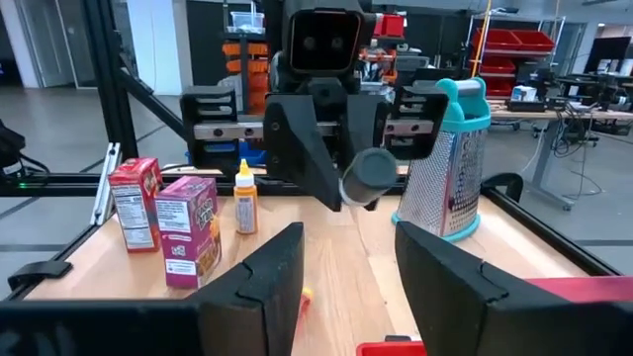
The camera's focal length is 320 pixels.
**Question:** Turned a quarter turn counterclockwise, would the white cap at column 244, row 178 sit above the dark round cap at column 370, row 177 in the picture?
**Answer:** no

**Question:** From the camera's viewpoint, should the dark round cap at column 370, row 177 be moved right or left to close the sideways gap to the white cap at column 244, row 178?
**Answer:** left

